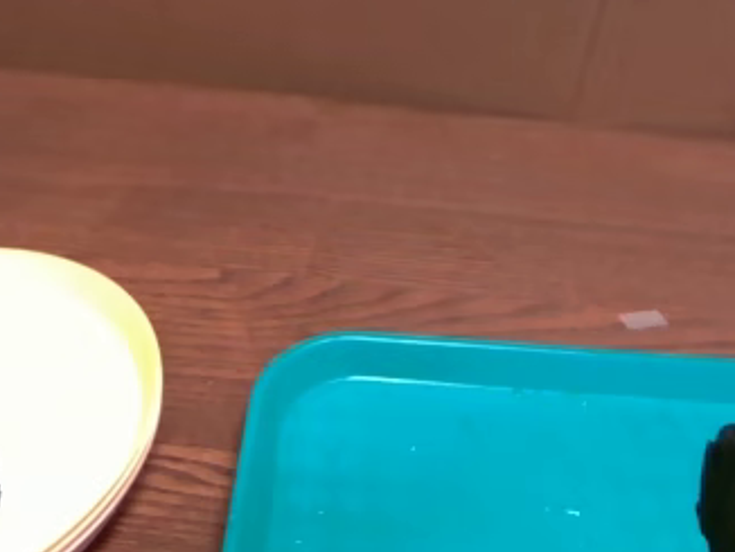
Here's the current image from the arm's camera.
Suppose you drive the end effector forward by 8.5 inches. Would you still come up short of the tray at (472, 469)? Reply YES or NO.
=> NO.
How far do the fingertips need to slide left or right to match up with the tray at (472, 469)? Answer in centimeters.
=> 5.1 centimeters to the right.
